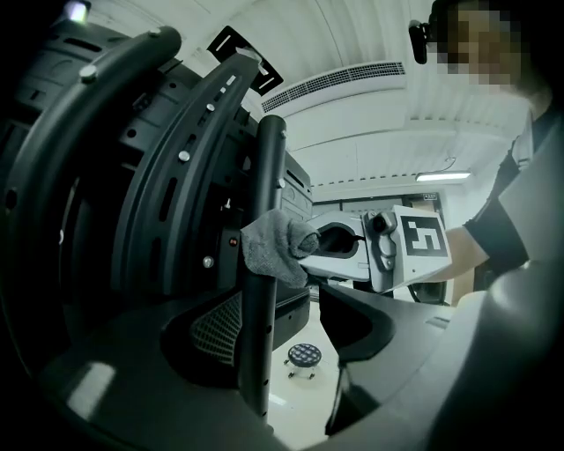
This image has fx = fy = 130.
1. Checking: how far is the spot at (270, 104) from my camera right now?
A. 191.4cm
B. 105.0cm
B.
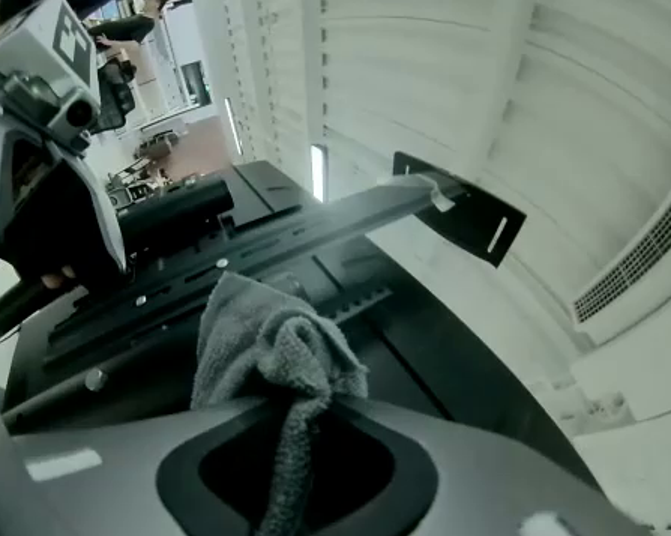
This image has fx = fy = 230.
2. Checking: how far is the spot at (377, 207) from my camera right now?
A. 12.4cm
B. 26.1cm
B.
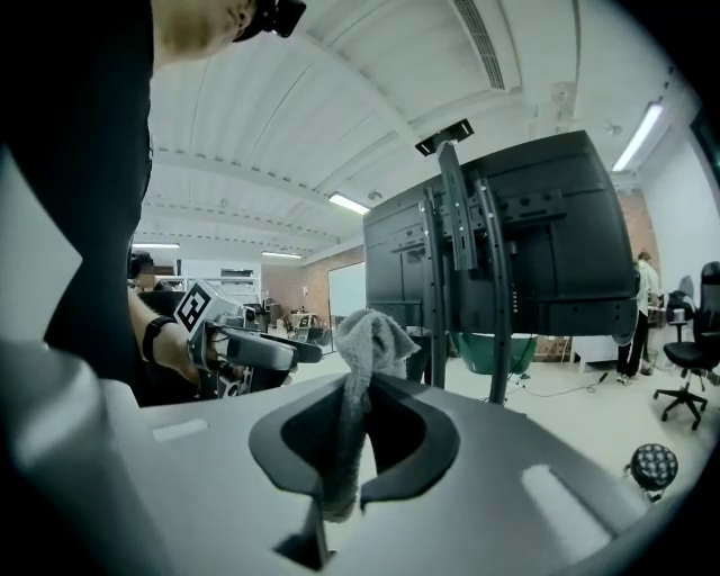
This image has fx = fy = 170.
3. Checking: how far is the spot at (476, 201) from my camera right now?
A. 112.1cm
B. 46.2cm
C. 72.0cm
B.
